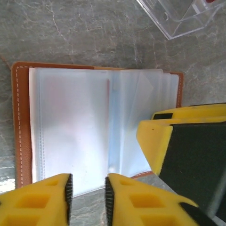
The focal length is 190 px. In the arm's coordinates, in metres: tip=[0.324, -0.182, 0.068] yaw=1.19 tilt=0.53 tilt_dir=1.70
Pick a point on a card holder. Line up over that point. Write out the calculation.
Card holder: pixel (22, 141)
Going straight down, the gripper lands at: (59, 150)
Error right in the picture ≈ -0.024 m
Error up in the picture ≈ 0.010 m
Picture right, in the arm's axes = (cos(yaw), sin(yaw)) = (cos(1.19), sin(1.19)) = (0.372, 0.928)
Picture up, in the arm's axes = (-sin(yaw), cos(yaw)) = (-0.928, 0.372)
Move = error right × picture right + error up × picture up = -0.024 × (0.372, 0.928) + 0.010 × (-0.928, 0.372) = (-0.018, -0.019) m
Goal = tip + move = (0.324, -0.182) + (-0.018, -0.019) = (0.306, -0.201) m
Distance to move = √((-0.018)² + (-0.019)²) = 0.026 m
Lined up before moving (within 0.02 m)? 0.026 ≥ 0.02, so no
